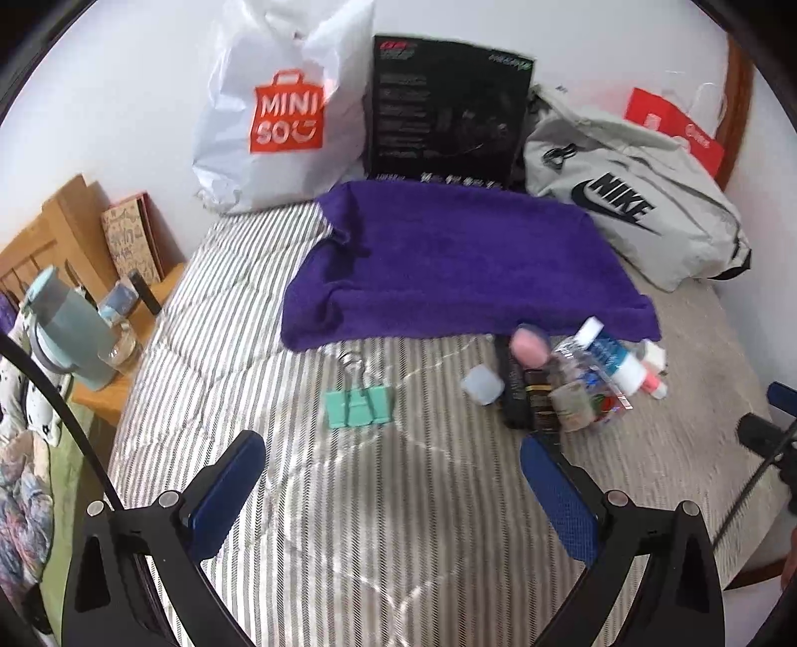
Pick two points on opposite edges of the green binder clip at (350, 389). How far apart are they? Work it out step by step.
Actual size ~ 3.8 cm
Edge pixels: (326, 392), (383, 385)
Size in the image = sqrt((383 - 326)**2 + (392 - 385)**2) = 57 px
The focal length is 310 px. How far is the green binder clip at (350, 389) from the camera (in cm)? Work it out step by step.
Distance = focal length * actual size / size in the image = 310 * 3.8 / 57 = 20.7 cm
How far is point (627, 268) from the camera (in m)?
0.34
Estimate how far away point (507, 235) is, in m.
0.34
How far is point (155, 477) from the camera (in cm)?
16.5
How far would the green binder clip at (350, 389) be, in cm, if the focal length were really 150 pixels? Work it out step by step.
Distance = focal length * actual size / size in the image = 150 * 3.8 / 57 = 10.0 cm
